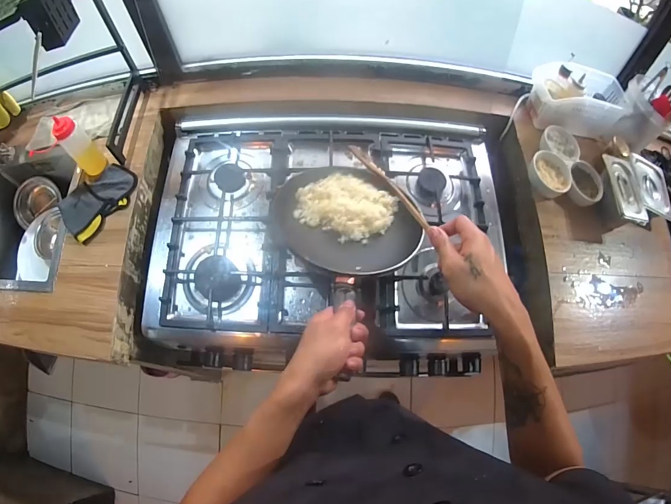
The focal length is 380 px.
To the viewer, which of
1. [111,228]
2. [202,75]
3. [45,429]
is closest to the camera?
[111,228]

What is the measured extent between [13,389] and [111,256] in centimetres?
165.8

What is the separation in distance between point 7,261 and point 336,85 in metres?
1.075

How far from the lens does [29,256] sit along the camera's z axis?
0.805 m

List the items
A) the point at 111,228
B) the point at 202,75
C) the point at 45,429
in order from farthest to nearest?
the point at 45,429 > the point at 202,75 > the point at 111,228

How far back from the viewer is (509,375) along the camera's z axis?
395mm

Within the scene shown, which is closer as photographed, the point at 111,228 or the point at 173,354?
the point at 111,228

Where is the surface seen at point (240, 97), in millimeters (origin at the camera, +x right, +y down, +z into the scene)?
(-225, -385, 846)

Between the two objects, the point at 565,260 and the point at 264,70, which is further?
the point at 264,70

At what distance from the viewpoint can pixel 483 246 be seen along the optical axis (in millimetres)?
427

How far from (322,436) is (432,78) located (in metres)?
0.818

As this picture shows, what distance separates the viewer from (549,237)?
2.459 ft

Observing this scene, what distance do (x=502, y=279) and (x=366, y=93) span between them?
615 mm

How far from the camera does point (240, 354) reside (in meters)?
0.764

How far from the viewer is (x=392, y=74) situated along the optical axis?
2.737ft

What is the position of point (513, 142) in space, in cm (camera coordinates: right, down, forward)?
(46.9, -28.6, 87.0)

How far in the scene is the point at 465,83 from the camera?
838 millimetres

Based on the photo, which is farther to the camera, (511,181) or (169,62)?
(511,181)

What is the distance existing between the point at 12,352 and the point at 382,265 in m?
1.935

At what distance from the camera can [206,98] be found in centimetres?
84.4

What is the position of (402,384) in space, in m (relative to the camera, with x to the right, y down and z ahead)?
(0.281, 0.537, 1.449)

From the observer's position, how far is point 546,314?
0.704m

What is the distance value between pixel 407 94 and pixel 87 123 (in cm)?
84.7
